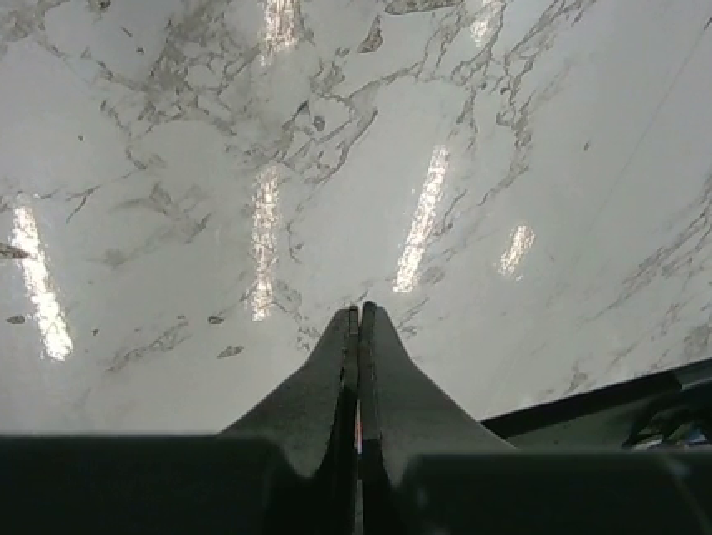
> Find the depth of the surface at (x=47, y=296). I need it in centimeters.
22.0 cm
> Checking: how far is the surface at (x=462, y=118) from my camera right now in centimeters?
22.1 cm
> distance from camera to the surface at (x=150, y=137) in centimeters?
18.6 cm
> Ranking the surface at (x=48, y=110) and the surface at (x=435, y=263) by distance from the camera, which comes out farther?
the surface at (x=435, y=263)
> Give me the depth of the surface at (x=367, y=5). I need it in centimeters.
17.6 cm
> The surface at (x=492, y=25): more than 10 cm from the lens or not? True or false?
true
